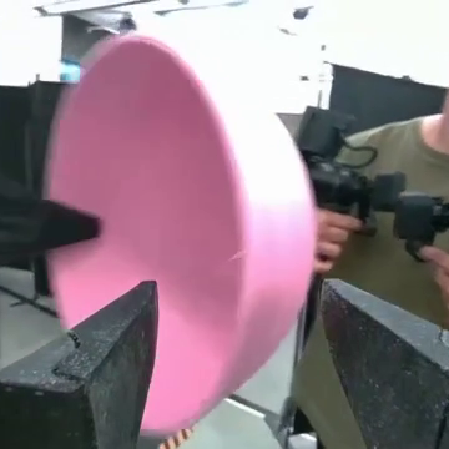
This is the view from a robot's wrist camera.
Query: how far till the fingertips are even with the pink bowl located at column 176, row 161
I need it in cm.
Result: 12.3 cm
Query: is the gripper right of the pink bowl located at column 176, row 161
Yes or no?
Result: Yes
